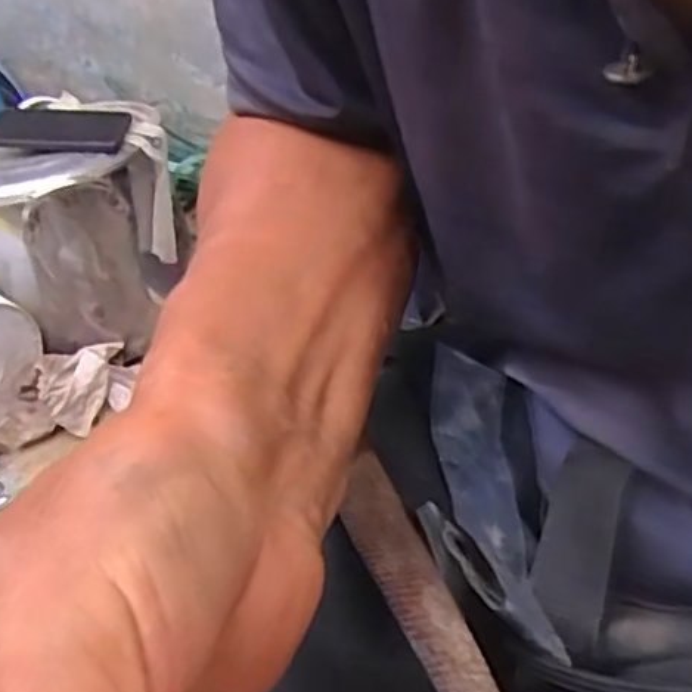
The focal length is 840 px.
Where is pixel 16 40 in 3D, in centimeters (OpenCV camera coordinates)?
(-53.8, -49.6, 136.2)

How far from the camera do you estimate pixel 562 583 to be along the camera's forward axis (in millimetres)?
260

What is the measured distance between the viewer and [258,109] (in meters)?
0.33

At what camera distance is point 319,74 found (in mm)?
305

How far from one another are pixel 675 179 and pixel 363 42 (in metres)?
0.13

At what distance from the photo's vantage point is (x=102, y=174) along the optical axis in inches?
37.22

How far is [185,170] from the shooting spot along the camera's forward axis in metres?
1.24

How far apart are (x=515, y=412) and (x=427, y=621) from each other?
4.43 inches

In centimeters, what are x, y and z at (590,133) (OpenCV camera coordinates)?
(5.7, -4.9, 20.1)

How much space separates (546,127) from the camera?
208 mm

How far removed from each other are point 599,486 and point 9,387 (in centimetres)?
88.5

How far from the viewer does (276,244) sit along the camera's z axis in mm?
271

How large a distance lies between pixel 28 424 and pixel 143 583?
92.9 centimetres

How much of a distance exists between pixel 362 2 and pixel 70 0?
3.809 ft

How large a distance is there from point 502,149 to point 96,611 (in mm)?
159

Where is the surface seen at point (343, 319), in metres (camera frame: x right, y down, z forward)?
(-0.001, -0.008, 0.258)

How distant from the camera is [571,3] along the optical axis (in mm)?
187

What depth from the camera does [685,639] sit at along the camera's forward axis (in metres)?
0.24
